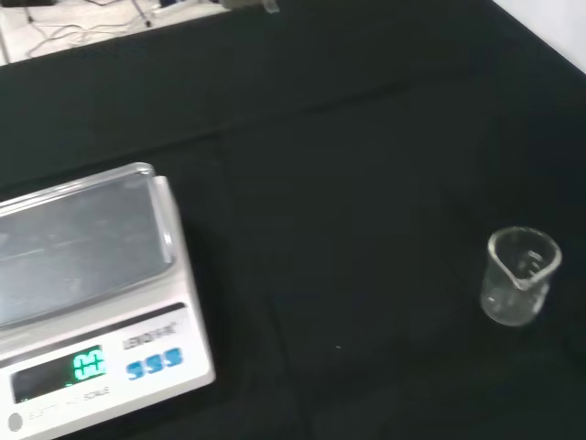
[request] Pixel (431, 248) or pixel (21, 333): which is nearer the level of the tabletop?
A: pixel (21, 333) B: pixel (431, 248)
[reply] B
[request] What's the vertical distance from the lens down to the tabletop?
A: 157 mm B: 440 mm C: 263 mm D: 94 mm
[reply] B
